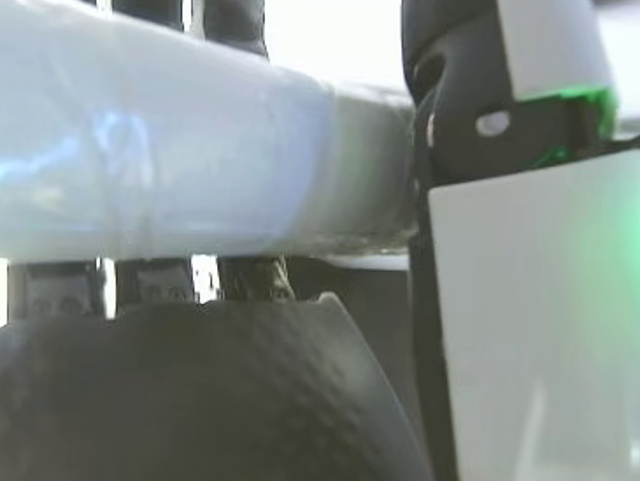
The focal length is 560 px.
Input: Report the depth value at pixel (330, 13).
Output: Approx. 21.4 cm
Input: I'd like to know the distance between pixel (330, 13) and pixel (320, 58).
Output: Approx. 3.3 cm
Input: quick q: pixel (628, 107) farther from cam than pixel (637, 28)?
Output: Yep
Input: How far from the camera would you say pixel (623, 44) is?
Output: Approx. 21.2 cm
Input: What's the depth to pixel (320, 58)?
Output: Approx. 24.5 cm
Input: What's the distance between pixel (623, 44) and pixel (637, 28)?
Output: Approx. 1.0 cm
